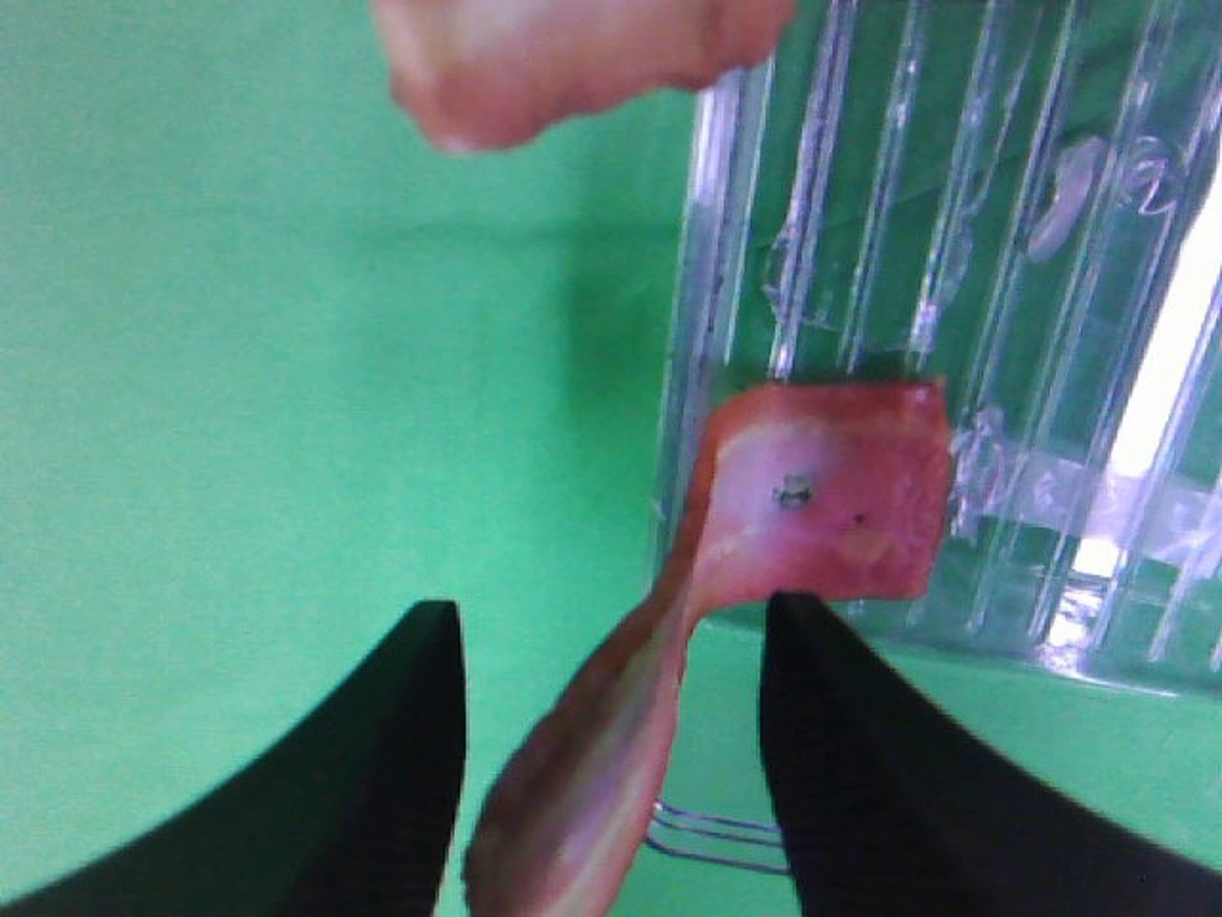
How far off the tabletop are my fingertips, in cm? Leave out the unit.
6.0

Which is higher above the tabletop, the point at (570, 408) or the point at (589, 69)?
point at (589, 69)

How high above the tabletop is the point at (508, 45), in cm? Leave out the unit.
8.9

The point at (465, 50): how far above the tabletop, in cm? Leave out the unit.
9.3

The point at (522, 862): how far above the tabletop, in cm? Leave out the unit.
8.7

